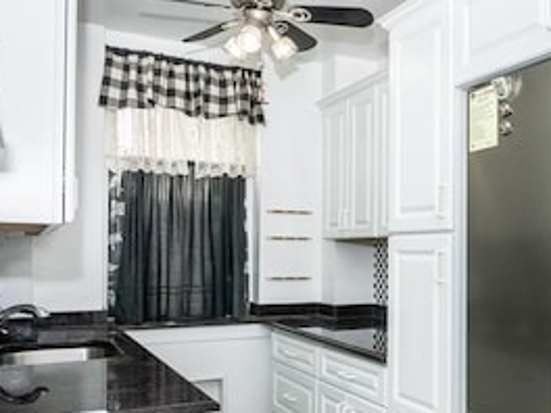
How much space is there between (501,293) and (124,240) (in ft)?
8.41

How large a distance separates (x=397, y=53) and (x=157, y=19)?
1.69 meters

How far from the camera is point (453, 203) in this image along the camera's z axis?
1866mm

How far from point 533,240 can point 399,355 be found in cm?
79

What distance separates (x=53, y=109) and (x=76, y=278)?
6.46ft

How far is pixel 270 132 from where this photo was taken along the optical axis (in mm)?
3831

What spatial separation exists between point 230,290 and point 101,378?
75.9 inches

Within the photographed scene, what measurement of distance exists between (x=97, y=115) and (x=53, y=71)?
6.44 feet

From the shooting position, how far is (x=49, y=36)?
1.61 m

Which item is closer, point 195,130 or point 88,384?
point 88,384

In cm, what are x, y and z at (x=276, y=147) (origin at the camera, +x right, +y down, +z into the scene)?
(2, -36, 384)

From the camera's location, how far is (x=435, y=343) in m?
1.88

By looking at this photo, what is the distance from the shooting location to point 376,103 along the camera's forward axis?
3163 mm

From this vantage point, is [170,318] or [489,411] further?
[170,318]

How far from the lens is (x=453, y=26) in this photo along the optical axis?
1912 mm

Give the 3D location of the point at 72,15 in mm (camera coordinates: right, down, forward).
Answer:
(-534, -493, 1657)

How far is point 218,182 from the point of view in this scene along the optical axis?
3833 mm

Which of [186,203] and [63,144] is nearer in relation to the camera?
[63,144]

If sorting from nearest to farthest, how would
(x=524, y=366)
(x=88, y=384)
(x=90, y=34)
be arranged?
(x=524, y=366) < (x=88, y=384) < (x=90, y=34)

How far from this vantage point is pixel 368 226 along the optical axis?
321 cm

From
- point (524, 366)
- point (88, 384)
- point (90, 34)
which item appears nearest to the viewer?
point (524, 366)

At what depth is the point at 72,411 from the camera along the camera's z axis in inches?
57.6

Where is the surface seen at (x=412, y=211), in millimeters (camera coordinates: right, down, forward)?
(492, 27, 2080)
